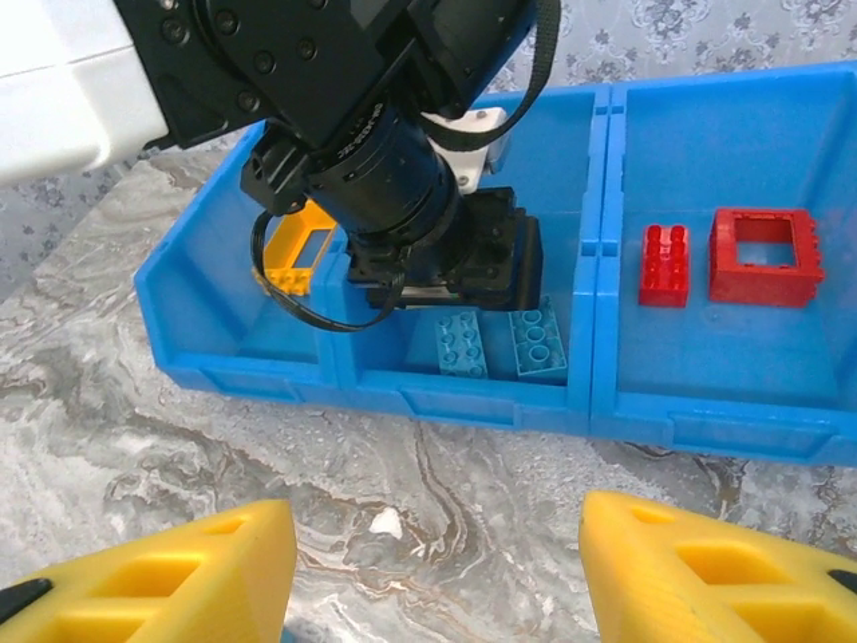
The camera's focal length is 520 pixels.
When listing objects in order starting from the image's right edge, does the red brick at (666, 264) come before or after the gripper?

Before

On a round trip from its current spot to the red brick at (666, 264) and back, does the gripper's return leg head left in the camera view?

Yes

